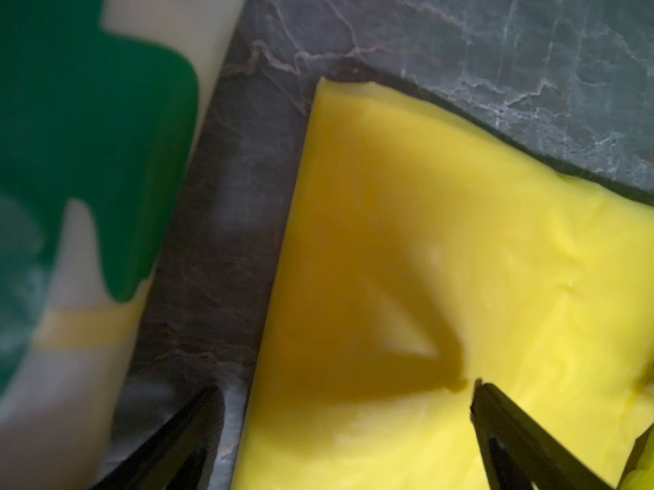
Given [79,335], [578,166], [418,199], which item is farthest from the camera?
[578,166]

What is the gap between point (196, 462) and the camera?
0.281 ft

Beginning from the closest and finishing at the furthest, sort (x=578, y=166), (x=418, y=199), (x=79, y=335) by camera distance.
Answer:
(x=79, y=335)
(x=418, y=199)
(x=578, y=166)

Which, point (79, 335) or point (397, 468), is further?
point (397, 468)

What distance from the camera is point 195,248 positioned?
8.9 cm

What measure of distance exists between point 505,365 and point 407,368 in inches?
1.74

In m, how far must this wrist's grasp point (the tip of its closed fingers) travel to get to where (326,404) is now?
0.01

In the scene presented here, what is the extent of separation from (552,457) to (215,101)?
12.0 cm

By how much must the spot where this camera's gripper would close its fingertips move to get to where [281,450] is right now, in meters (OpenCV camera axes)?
(-0.024, 0.020, 0.006)

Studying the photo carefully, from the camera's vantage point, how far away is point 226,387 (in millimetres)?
101

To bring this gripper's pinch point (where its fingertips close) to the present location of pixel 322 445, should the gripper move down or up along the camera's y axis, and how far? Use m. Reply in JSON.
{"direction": "down", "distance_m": 0.020}

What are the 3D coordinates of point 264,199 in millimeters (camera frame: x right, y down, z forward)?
(-20, -14, 90)

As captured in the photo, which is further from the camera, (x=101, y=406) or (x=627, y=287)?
(x=627, y=287)

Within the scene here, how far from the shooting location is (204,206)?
0.286 feet

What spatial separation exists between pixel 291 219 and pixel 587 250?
12.0 cm

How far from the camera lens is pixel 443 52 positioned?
0.09 meters

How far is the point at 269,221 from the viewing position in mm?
92

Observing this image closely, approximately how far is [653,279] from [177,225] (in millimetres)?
200

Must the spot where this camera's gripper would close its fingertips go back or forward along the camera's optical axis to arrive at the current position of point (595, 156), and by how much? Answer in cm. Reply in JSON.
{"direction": "forward", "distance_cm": 1.8}

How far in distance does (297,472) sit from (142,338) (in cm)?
7.1

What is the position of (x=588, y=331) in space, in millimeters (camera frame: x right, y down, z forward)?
(117, 36, 114)

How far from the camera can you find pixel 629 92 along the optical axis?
0.361 feet

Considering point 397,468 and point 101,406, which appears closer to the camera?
point 101,406

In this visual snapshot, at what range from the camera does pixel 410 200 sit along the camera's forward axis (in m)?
0.09

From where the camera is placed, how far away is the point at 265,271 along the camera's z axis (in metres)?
0.10

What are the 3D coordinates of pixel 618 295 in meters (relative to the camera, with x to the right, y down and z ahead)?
(0.131, 0.021, 0.113)

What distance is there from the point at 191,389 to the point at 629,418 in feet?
0.72
